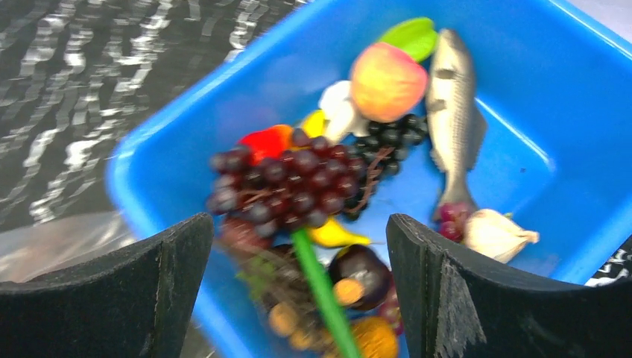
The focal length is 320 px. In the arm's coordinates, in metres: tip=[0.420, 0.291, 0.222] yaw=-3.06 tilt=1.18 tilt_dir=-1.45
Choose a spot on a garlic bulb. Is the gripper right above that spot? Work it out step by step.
Garlic bulb: pixel (494, 236)
Spot straight below the gripper: (316, 249)
Gap right in the image ~ 0.148 m
Gap up in the image ~ 0.007 m
Image right, in the arm's axes = (cos(yaw), sin(yaw)) = (cos(-3.06), sin(-3.06)) = (-0.997, -0.082)
Image up, in the arm's axes = (-sin(yaw), cos(yaw)) = (0.082, -0.997)
Move = gap right * image right + gap up * image up = 0.148 * (-0.997, -0.082) + 0.007 * (0.082, -0.997) = (-0.147, -0.019) m
New position = tip + move = (0.420, 0.291) + (-0.147, -0.019) = (0.273, 0.272) m
Length of the move = sqrt((-0.147)**2 + (-0.019)**2) = 0.148 m
Lined up (within 0.02 m)? 0.148 >= 0.02, so no
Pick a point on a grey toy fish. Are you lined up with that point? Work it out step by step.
Grey toy fish: pixel (457, 124)
Spot straight below the gripper: (316, 249)
Gap right in the image ~ 0.149 m
Gap up in the image ~ 0.131 m
Image right, in the arm's axes = (cos(yaw), sin(yaw)) = (cos(-3.06), sin(-3.06)) = (-0.997, -0.082)
Image up, in the arm's axes = (-sin(yaw), cos(yaw)) = (0.082, -0.997)
Move = gap right * image right + gap up * image up = 0.149 * (-0.997, -0.082) + 0.131 * (0.082, -0.997) = (-0.138, -0.143) m
New position = tip + move = (0.420, 0.291) + (-0.138, -0.143) = (0.282, 0.148) m
Length of the move = sqrt((-0.138)**2 + (-0.143)**2) = 0.199 m
Lined up (within 0.02 m)? 0.199 >= 0.02, so no
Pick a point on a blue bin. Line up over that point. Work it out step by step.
Blue bin: pixel (549, 175)
Spot straight below the gripper: (316, 249)
Gap right in the image ~ 0.252 m
Gap up in the image ~ 0.081 m
Image right, in the arm's axes = (cos(yaw), sin(yaw)) = (cos(-3.06), sin(-3.06)) = (-0.997, -0.082)
Image up, in the arm's axes = (-sin(yaw), cos(yaw)) = (0.082, -0.997)
Move = gap right * image right + gap up * image up = 0.252 * (-0.997, -0.082) + 0.081 * (0.082, -0.997) = (-0.245, -0.101) m
New position = tip + move = (0.420, 0.291) + (-0.245, -0.101) = (0.175, 0.190) m
Length of the move = sqrt((-0.245)**2 + (-0.101)**2) = 0.265 m
Already lined up (within 0.02 m)? 0.265 >= 0.02, so no
